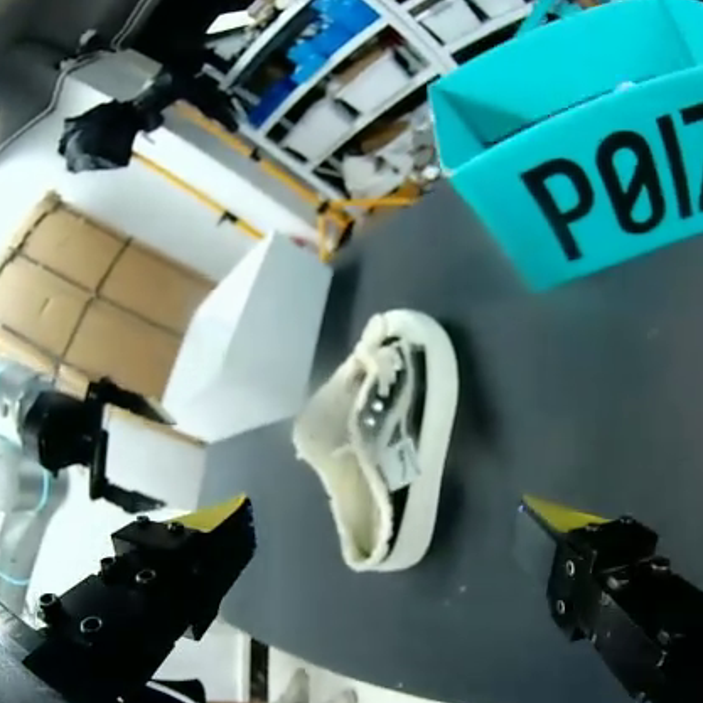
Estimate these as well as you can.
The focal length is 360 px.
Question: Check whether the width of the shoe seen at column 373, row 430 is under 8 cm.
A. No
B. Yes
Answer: A. No

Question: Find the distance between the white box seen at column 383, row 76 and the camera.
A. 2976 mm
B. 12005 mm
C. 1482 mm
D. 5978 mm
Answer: C. 1482 mm

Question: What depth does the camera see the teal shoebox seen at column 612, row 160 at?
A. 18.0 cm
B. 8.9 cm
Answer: A. 18.0 cm

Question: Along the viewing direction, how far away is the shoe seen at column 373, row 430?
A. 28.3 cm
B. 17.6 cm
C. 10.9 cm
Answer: A. 28.3 cm

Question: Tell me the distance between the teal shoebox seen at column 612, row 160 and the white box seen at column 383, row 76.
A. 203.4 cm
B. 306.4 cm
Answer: A. 203.4 cm

